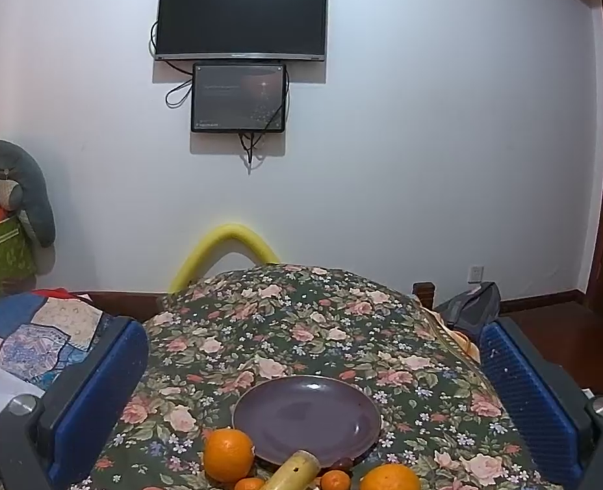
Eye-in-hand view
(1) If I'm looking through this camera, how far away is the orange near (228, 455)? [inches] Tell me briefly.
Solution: The orange near (228, 455) sits 15.3 in from the camera.
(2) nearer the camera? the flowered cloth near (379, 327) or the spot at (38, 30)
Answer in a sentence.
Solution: When the flowered cloth near (379, 327) and the spot at (38, 30) are compared by distance to the camera, the closer is the flowered cloth near (379, 327).
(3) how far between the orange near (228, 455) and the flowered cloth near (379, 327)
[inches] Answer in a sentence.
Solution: distance from the orange near (228, 455) to the flowered cloth near (379, 327) is roughly 19.1 in
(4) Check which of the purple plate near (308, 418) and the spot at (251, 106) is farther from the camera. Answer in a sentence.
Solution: In this photo, of the purple plate near (308, 418) and the spot at (251, 106), the more distant one is the spot at (251, 106).
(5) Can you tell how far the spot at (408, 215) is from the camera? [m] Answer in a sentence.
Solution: From the lens, the spot at (408, 215) is about 1.872 m away.
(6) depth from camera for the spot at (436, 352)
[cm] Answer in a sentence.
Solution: Looking through the camera, the spot at (436, 352) is about 72.1 cm away.
